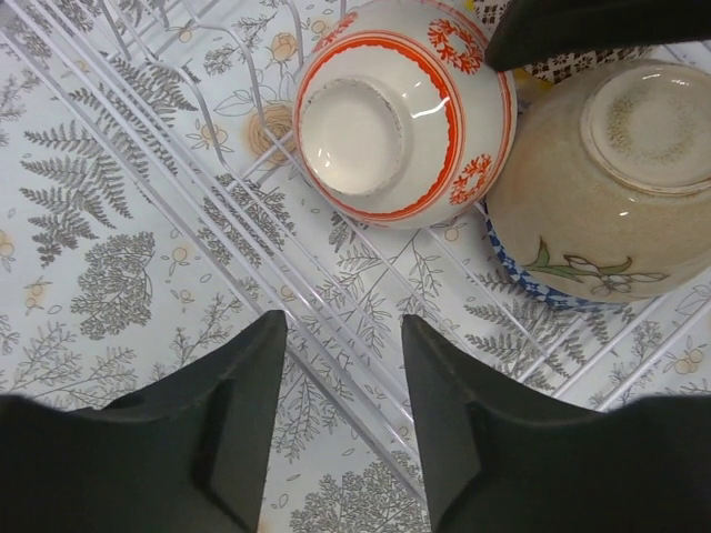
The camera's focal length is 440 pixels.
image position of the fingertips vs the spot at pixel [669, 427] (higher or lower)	higher
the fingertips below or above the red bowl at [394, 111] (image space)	below
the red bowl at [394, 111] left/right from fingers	0.02 metres to the right
